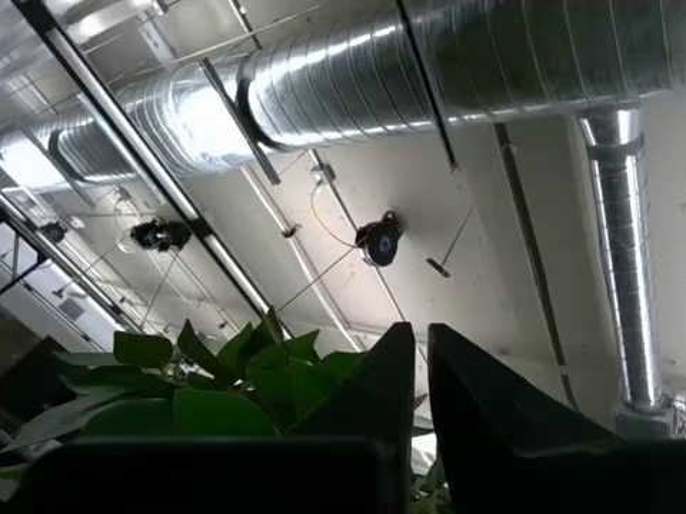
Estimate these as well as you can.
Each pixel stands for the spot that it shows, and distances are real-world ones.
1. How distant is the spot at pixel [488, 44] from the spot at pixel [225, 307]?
3970 millimetres
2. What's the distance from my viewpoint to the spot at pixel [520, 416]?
63 millimetres
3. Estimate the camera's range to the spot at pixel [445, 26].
1139 millimetres
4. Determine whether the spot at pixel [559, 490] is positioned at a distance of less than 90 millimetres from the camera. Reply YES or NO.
YES
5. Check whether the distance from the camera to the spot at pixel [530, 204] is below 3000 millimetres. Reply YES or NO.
YES
